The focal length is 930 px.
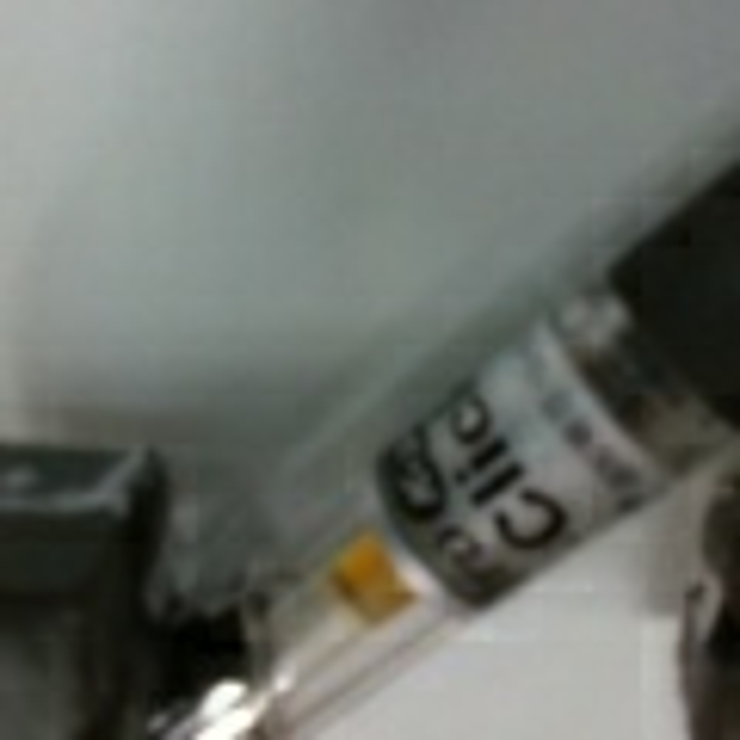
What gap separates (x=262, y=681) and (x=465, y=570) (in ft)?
0.057

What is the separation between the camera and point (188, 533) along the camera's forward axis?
0.068m

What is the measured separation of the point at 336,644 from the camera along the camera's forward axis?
59 millimetres

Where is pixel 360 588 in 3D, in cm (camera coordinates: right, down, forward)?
(-0.2, 1.2, 5.8)

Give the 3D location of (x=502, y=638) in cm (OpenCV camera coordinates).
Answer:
(0.8, 1.8, 7.0)

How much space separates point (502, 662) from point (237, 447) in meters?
0.026

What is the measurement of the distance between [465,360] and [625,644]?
2.6 centimetres

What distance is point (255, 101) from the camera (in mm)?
53

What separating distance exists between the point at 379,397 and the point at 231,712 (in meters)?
0.023

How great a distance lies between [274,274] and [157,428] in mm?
14

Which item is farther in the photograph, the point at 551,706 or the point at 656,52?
the point at 551,706

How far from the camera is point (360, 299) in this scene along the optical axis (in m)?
0.058

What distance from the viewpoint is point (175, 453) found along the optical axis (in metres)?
0.065

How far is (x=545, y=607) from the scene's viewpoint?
6.8cm

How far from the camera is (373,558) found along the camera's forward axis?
0.057 m

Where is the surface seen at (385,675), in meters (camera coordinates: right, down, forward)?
(-0.001, 0.017, 0.059)

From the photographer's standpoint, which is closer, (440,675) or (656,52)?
(656,52)

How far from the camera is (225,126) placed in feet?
0.176

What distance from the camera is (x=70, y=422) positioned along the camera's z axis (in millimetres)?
64

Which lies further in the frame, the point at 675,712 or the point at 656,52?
the point at 675,712
